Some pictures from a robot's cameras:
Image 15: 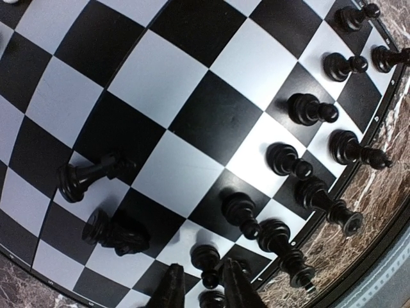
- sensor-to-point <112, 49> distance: 8.2 cm.
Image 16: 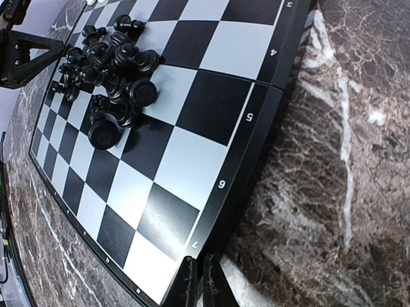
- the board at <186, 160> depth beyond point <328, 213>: 2.3 cm.
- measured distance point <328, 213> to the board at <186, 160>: 7.2 cm.
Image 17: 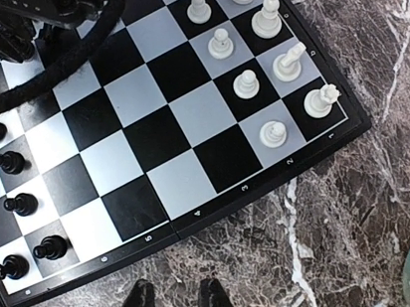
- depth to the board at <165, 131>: 20.8 cm.
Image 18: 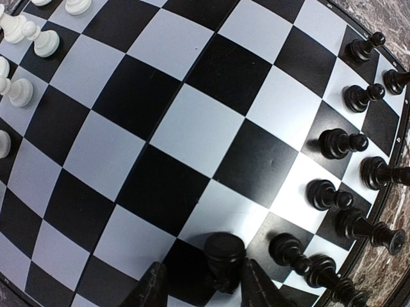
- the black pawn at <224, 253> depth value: 8.4 cm.
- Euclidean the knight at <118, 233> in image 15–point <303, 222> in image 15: 10.1 cm.
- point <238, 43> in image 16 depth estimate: 10.1 cm.
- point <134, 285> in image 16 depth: 12.0 cm.
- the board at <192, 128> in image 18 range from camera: 9.6 cm.
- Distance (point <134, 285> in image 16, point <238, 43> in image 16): 15.5 cm.
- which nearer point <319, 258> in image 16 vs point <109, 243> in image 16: Point <319, 258> in image 16.
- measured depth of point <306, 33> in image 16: 9.8 cm.
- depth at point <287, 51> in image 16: 9.1 cm.
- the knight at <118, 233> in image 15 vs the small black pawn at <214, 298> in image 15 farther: The small black pawn.
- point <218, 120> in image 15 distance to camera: 9.5 cm.
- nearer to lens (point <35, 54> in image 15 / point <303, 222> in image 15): Point <35, 54> in image 15.
